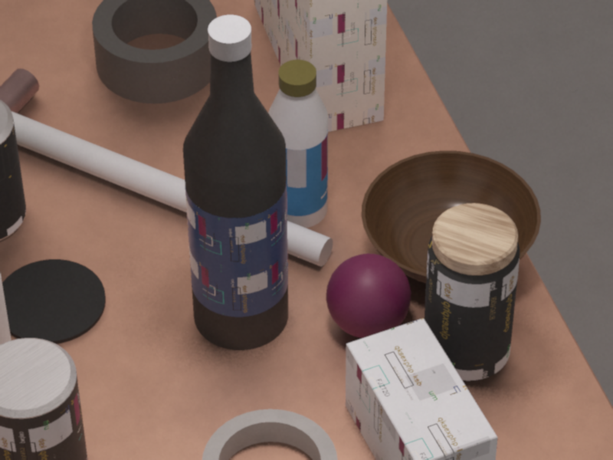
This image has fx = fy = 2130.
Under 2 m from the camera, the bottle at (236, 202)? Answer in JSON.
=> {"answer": true}
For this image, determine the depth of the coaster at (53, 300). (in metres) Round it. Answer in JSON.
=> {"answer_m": 1.7}
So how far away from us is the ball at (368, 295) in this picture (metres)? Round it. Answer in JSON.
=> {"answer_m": 1.6}
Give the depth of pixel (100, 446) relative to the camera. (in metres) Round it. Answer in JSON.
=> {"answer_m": 1.6}
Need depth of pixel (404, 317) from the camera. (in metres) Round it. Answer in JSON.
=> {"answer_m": 1.7}
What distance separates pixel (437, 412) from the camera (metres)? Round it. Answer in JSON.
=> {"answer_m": 1.5}
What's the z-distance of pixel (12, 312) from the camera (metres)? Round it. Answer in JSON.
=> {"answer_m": 1.7}
